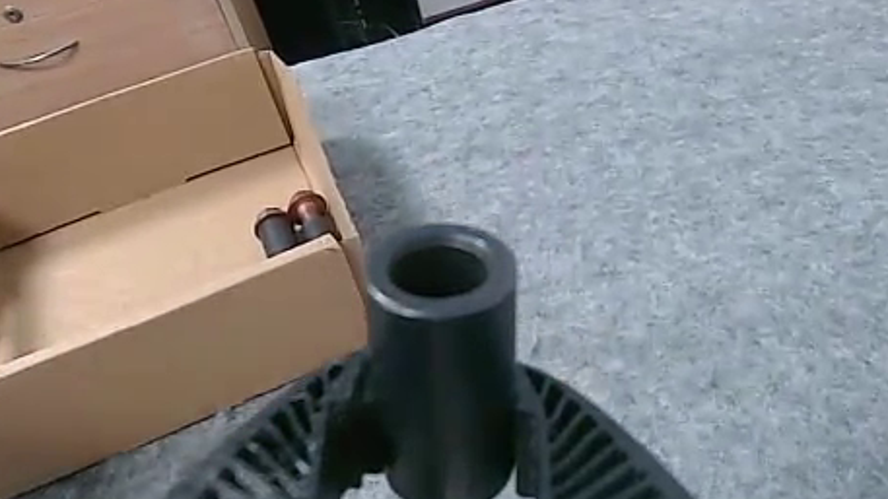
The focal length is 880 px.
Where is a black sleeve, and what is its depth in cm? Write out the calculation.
Pixel: (442, 334)
Edge pixels: (372, 367), (513, 367)
Apparent size = 513 - 372 = 141 px
Actual size ~ 1.9 cm
Distance from the camera = focal length * actual size / apparent size = 880 * 1.9 / 141 = 11.9 cm
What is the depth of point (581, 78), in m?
0.52
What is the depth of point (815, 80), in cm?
47.8
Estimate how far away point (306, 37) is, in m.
1.59
